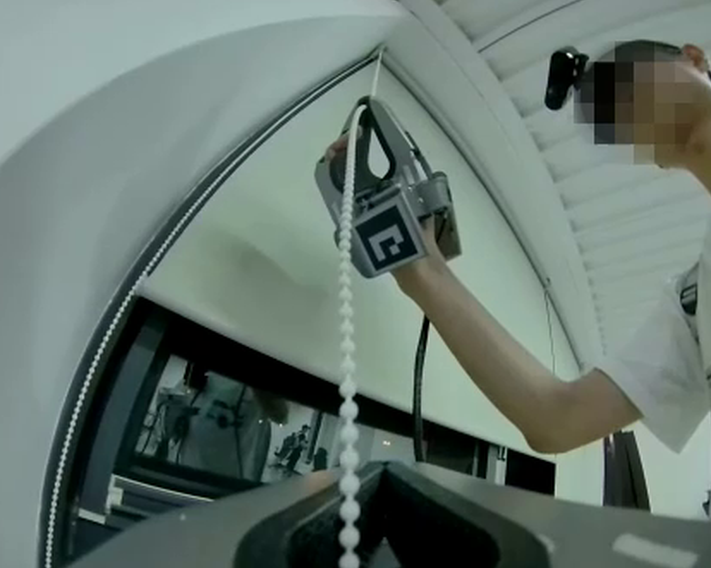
camera-nearest of the spot at pixel x=174, y=220 and the spot at pixel x=480, y=134: The spot at pixel x=174, y=220.
camera-nearest of the spot at pixel x=571, y=127 and the spot at pixel x=416, y=177: The spot at pixel x=416, y=177.
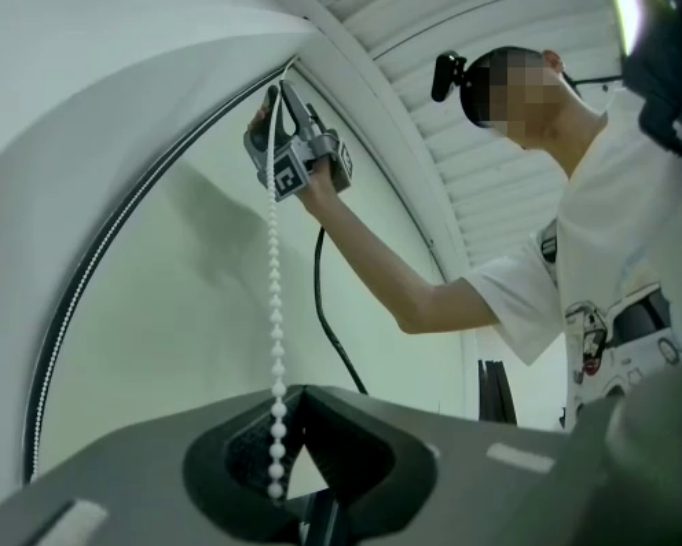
camera-nearest of the spot at pixel x=293, y=191 and the spot at pixel x=369, y=153: The spot at pixel x=293, y=191.
camera-nearest of the spot at pixel x=129, y=157 and the spot at pixel x=189, y=120: The spot at pixel x=129, y=157.
